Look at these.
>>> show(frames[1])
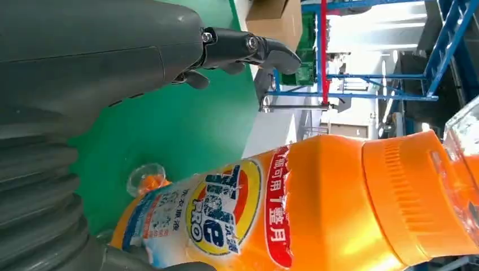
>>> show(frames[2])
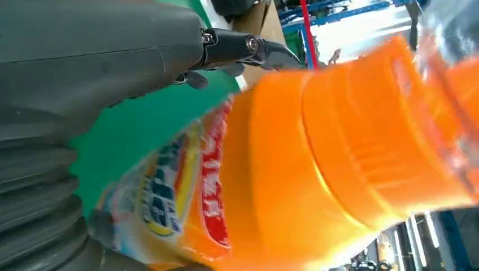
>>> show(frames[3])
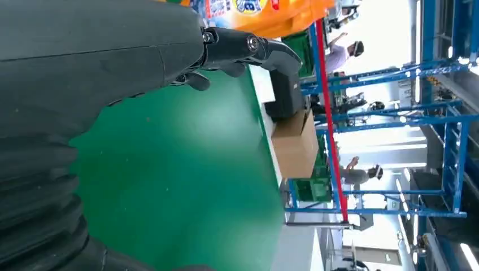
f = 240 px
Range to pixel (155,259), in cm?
33.4
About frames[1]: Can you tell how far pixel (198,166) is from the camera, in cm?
56.5
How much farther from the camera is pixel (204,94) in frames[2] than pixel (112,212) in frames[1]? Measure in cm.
28.2
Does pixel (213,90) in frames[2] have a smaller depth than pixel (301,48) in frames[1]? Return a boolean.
true
